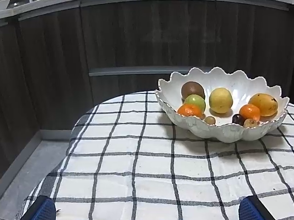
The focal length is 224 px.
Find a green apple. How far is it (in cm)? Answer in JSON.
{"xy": [194, 102], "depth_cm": 44.6}
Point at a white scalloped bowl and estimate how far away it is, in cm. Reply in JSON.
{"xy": [226, 134], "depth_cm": 34.9}
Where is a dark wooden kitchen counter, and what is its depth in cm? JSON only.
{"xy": [150, 32], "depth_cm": 89.8}
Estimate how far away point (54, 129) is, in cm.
122.7
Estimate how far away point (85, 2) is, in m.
0.83
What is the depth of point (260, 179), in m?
0.31
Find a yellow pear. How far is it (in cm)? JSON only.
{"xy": [221, 100], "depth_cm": 44.5}
